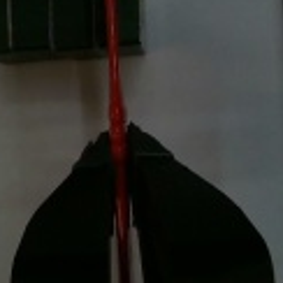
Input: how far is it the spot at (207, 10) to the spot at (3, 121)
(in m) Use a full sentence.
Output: distance from the spot at (207, 10) to the spot at (3, 121) is roughly 0.128 m
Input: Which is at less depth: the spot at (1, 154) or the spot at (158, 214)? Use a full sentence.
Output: Between the spot at (1, 154) and the spot at (158, 214), the one closer to the camera is the spot at (158, 214).
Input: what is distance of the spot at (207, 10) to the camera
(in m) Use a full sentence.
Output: In camera coordinates, the spot at (207, 10) has a depth of 0.197 m.
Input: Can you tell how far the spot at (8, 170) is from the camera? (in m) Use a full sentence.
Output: The depth of the spot at (8, 170) is 0.214 m.
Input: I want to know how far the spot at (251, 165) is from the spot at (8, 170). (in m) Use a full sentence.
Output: In the real scene, the spot at (251, 165) and the spot at (8, 170) are separated by 0.140 m, point to point.
